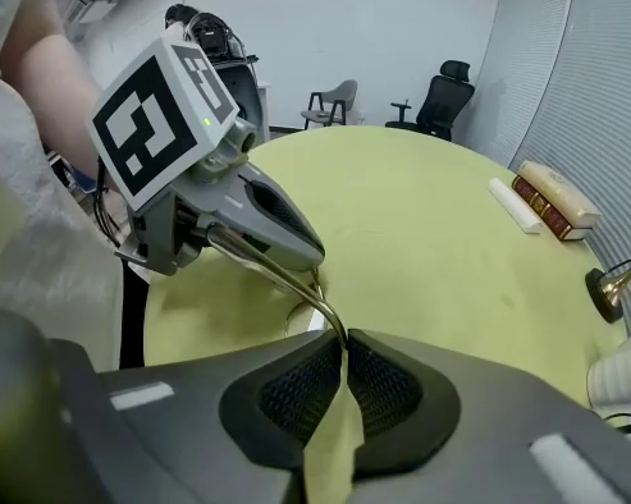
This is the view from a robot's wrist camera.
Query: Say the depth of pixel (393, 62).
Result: 1.348 m
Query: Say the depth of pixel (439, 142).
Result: 0.534 m
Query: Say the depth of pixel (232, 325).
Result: 0.185 m
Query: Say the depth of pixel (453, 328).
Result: 0.171 m
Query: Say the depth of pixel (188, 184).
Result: 0.094 m
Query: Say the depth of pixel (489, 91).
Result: 0.888 m
